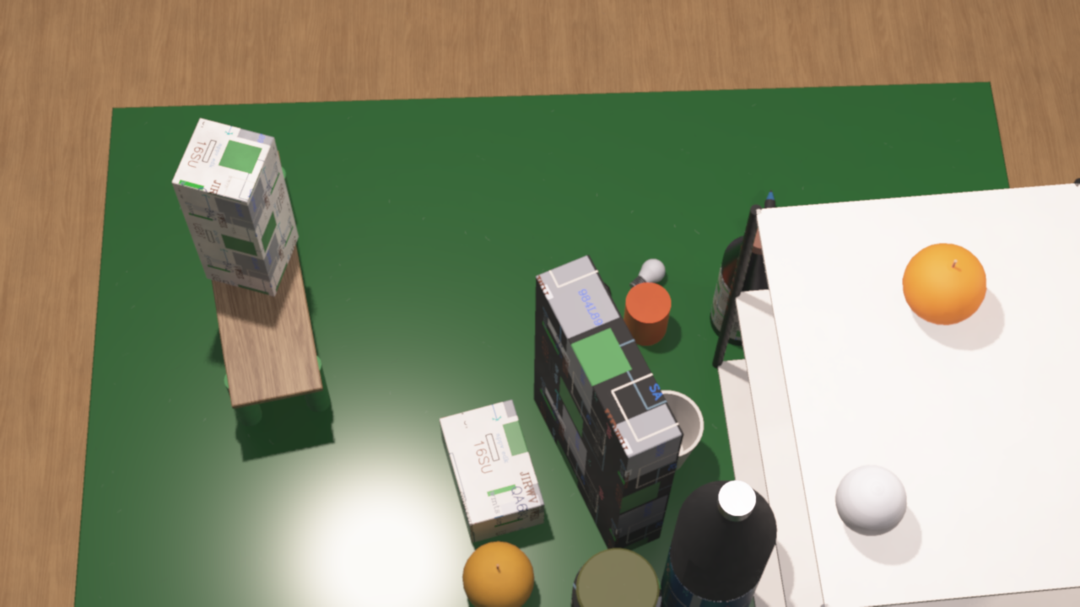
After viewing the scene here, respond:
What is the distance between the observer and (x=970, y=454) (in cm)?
142.6

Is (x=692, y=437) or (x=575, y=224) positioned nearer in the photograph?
(x=692, y=437)

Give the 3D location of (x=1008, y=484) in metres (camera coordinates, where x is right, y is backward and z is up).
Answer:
(0.384, -1.415, -0.148)

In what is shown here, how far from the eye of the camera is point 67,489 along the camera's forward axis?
2407mm

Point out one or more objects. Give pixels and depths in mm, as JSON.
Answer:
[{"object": "bulb", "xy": [650, 273], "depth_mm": 1850}, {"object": "bottle", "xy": [719, 547], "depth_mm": 1470}]

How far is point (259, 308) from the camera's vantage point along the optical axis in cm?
174.6

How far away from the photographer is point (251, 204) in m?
1.591

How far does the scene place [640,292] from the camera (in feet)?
5.909

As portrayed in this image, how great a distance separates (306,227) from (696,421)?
48.9cm

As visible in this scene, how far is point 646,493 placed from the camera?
5.218 ft

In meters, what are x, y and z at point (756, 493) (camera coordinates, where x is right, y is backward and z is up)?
(0.189, -1.509, -0.166)

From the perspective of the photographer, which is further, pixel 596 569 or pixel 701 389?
pixel 701 389

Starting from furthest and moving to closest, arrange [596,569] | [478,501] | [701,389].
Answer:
[701,389]
[478,501]
[596,569]

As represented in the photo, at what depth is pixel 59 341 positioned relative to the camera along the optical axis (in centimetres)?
250.5

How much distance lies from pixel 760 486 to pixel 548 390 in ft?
0.805

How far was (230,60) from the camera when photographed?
271.9 centimetres

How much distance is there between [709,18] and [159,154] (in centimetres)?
112.1

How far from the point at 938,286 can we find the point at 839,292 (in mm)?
95
